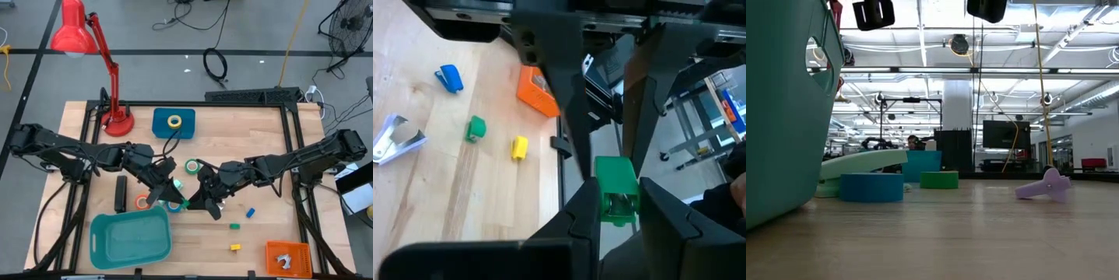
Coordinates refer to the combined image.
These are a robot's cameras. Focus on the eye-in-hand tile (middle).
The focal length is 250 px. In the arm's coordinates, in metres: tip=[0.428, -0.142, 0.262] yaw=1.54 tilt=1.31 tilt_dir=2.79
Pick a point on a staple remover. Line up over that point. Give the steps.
Staple remover: at (391, 140)
Spot straight below the gripper: (617, 186)
Error right in the picture ≈ -0.078 m
Error up in the picture ≈ 0.131 m
Picture right, in the arm's axes = (cos(yaw), sin(yaw)) = (cos(1.54), sin(1.54)) = (0.031, 1.000)
Picture up, in the arm's axes = (-sin(yaw), cos(yaw)) = (-1.000, 0.031)
Move = error right * picture right + error up * picture up = -0.078 * (0.031, 1.000) + 0.131 * (-1.000, 0.031) = (-0.133, -0.074) m
New position = tip + move = (0.428, -0.142) + (-0.133, -0.074) = (0.295, -0.216) m
Distance to move = sqrt((-0.133)^2 + (-0.074)^2) = 0.152 m
Lined up to begin with (within 0.02 m)? 0.152 >= 0.02, so no
